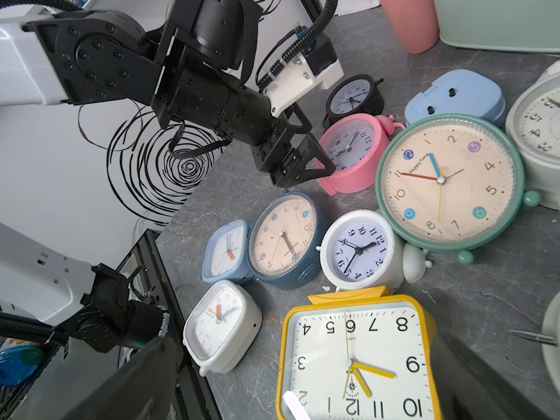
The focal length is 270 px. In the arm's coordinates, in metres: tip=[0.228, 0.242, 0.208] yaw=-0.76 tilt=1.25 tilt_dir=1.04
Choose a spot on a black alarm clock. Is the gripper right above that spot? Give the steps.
Black alarm clock: at (356, 96)
Spot straight below the gripper: (430, 401)
Offset right in the image ≈ -0.006 m
Offset up in the image ≈ 0.371 m
Image right, in the arm's axes = (cos(yaw), sin(yaw)) = (cos(-0.76), sin(-0.76)) = (0.725, -0.689)
Image up, in the arm's axes = (-sin(yaw), cos(yaw)) = (0.689, 0.725)
Move = offset right × image right + offset up × image up = -0.006 × (0.725, -0.689) + 0.371 × (0.689, 0.725) = (0.251, 0.273) m
Target = tip + move = (0.228, 0.242) + (0.251, 0.273) = (0.479, 0.515) m
Length of the move = √(0.251² + 0.273²) = 0.371 m
Lined up (within 0.02 m)? 0.371 ≥ 0.02, so no
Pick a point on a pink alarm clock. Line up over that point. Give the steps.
Pink alarm clock: at (356, 140)
Spot straight below the gripper: (430, 401)
Offset right in the image ≈ -0.020 m
Offset up in the image ≈ 0.283 m
Image right, in the arm's axes = (cos(yaw), sin(yaw)) = (cos(-0.76), sin(-0.76)) = (0.725, -0.689)
Image up, in the arm's axes = (-sin(yaw), cos(yaw)) = (0.689, 0.725)
Move = offset right × image right + offset up × image up = -0.020 × (0.725, -0.689) + 0.283 × (0.689, 0.725) = (0.180, 0.219) m
Target = tip + move = (0.228, 0.242) + (0.180, 0.219) = (0.408, 0.461) m
Length of the move = √(0.180² + 0.219²) = 0.283 m
Already lined up (within 0.02 m)? 0.283 ≥ 0.02, so no
